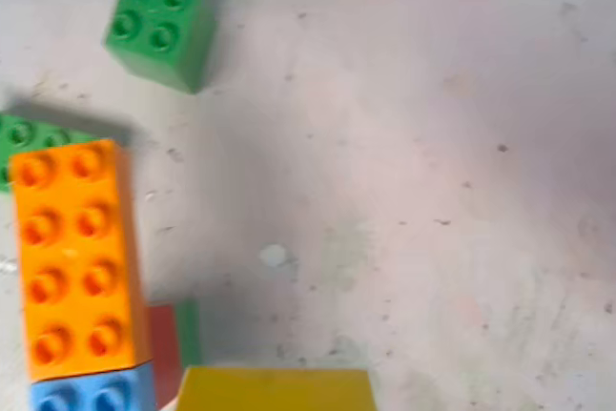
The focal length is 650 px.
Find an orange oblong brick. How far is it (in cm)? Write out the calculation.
Pixel: (70, 187)
Edge pixels: (19, 266), (136, 252)
Span in the image = √((136 - 19)² + (266 - 252)²) = 118 px
Physical span ≈ 3.5 cm
Distance = focal length × physical span / span in the image = 650 × 3.5 / 118 = 19.3 cm
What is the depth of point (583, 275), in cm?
27.1
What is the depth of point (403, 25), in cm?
29.0
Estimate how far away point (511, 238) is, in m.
0.28
